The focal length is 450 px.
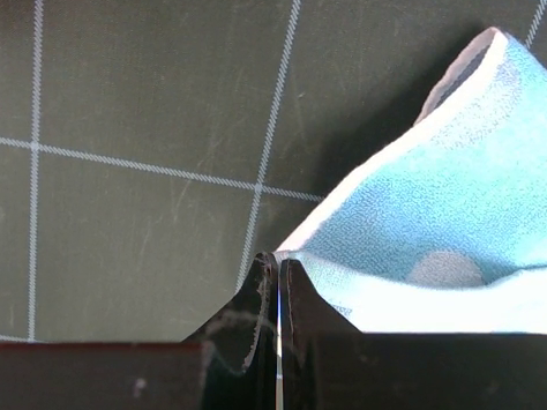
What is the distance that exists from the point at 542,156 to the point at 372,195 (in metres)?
0.075

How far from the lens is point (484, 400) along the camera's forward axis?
3.1 cm

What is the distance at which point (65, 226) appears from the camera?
22.3 cm

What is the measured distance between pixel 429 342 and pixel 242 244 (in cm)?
19.6

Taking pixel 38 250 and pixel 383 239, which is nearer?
pixel 383 239

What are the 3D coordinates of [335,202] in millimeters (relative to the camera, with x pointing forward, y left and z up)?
(185, -25, 1)

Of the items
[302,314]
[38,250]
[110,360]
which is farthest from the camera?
[38,250]

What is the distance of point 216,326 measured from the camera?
0.088 meters

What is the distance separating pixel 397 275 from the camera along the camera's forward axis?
7.47 inches

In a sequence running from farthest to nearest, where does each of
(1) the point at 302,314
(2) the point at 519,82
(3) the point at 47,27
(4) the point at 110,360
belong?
(3) the point at 47,27 > (2) the point at 519,82 > (1) the point at 302,314 > (4) the point at 110,360

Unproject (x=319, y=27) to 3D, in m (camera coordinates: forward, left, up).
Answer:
(0.194, -0.020, 0.076)

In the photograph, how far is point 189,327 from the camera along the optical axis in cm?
24.3

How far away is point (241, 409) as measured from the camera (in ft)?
0.162

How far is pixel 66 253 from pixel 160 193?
5.8 cm

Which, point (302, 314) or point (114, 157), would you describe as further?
point (114, 157)

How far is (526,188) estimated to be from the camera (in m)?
0.189

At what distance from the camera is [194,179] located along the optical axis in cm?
21.6

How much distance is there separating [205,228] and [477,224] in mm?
125

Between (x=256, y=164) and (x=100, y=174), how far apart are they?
7.3 centimetres

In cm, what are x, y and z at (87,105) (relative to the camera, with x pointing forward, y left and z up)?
(20.4, 8.2, 4.4)

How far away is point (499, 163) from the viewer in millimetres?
183

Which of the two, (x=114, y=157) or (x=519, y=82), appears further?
(x=114, y=157)
